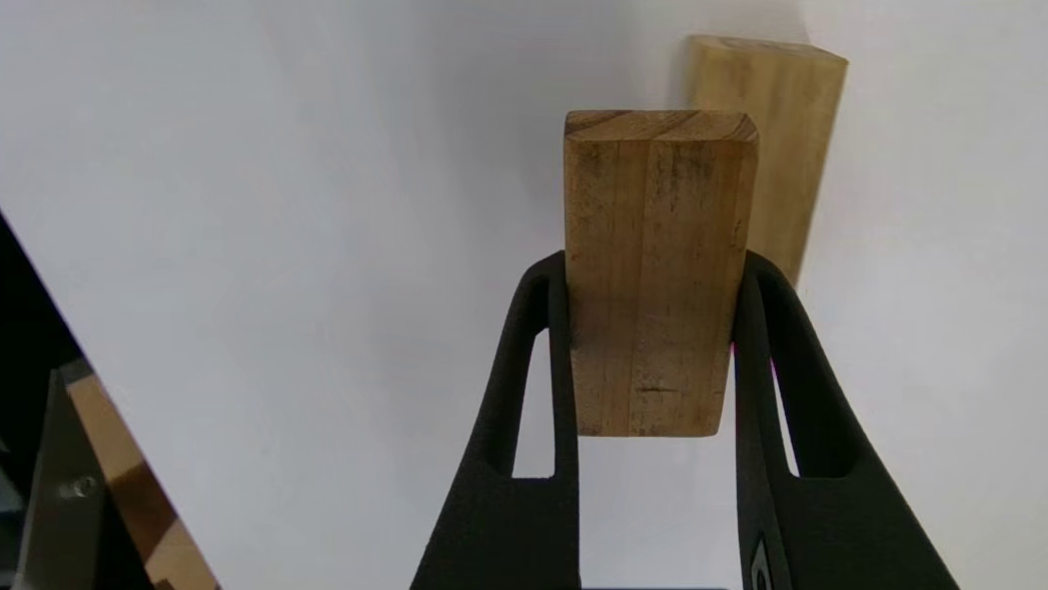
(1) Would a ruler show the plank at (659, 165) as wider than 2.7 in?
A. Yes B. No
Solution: B. No
